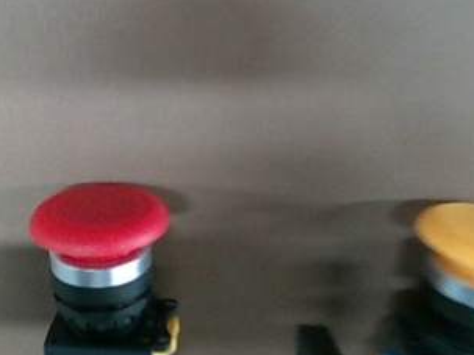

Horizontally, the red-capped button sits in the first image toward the left.
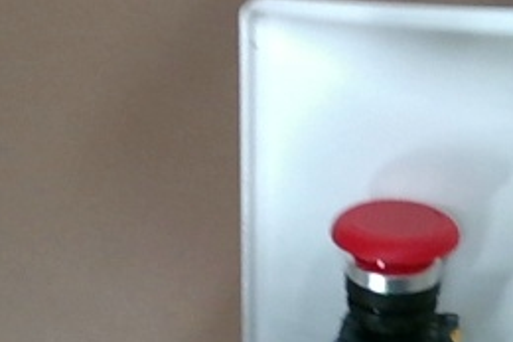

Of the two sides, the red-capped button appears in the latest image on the right.
